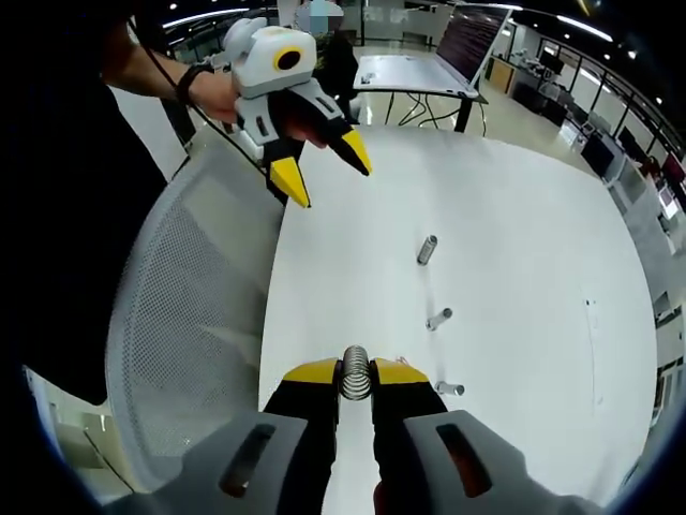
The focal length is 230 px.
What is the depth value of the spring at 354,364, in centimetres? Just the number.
11.5

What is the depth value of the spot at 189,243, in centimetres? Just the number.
23.5

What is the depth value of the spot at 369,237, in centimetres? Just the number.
33.5

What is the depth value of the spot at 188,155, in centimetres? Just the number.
173.6

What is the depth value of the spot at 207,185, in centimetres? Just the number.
24.7

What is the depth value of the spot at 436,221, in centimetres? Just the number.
34.7

